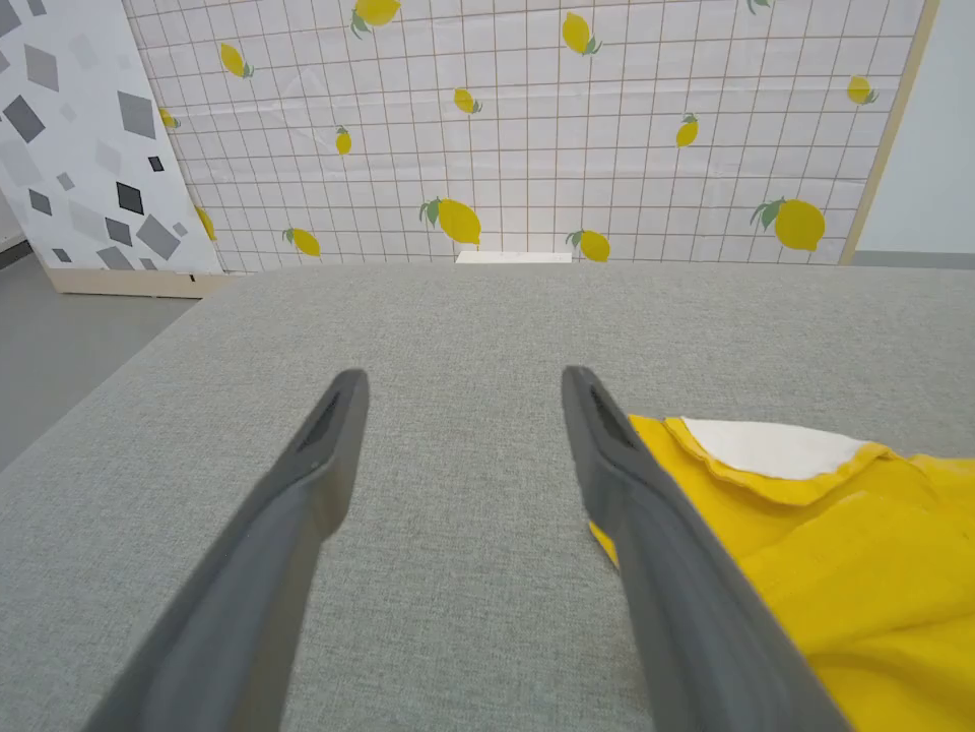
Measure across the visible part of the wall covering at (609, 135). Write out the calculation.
True size ~ 121.8 cm
Edge pixels: (171, 135), (882, 135)
Size in pixels = 882 - 171 = 711 px
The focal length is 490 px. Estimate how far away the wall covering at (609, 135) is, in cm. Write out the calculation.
Distance = focal length * true size / size in pixels = 490 * 121.8 / 711 = 83.9 cm
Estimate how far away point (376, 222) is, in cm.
97.5
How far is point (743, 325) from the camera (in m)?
0.320
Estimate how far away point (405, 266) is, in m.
0.471
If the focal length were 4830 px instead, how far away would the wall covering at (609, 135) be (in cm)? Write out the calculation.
Distance = focal length * true size / size in pixels = 4830 * 121.8 / 711 = 827.4 cm
